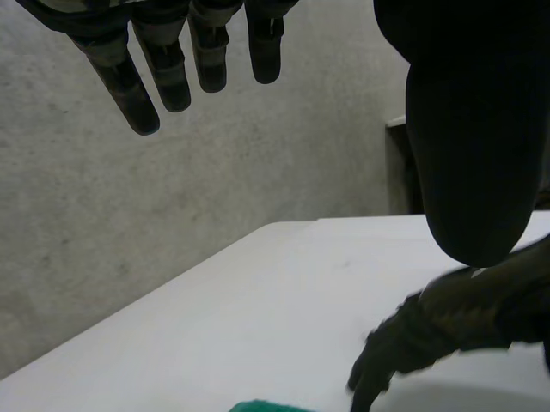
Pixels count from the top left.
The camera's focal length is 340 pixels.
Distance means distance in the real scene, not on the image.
How far is the spot at pixel column 283, row 136 located from the spot at pixel column 265, row 184?
182mm.
What depth does the camera see the spot at pixel column 9, row 176 at?
549mm.
distance from camera to the spot at pixel column 383, row 111?
1675mm.
Tell me how far into the scene the spot at pixel column 383, row 338 sits, measured from the camera.
241mm.
From the camera, how far is the spot at pixel column 59, row 376?
489mm.
